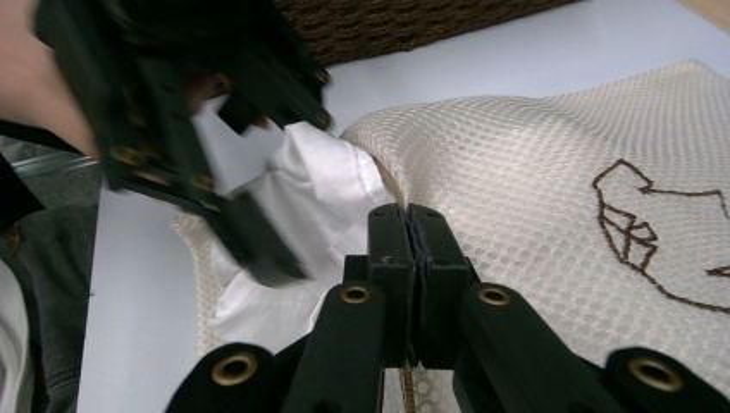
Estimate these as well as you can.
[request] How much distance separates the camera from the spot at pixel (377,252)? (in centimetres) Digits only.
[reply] 8.2
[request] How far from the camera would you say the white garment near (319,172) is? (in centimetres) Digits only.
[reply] 16.6
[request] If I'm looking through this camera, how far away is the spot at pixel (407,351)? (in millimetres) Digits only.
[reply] 79
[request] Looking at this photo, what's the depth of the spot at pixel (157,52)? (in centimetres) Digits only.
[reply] 12.8
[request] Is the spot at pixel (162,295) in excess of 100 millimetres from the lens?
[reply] Yes.
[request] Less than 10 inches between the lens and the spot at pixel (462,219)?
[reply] Yes.
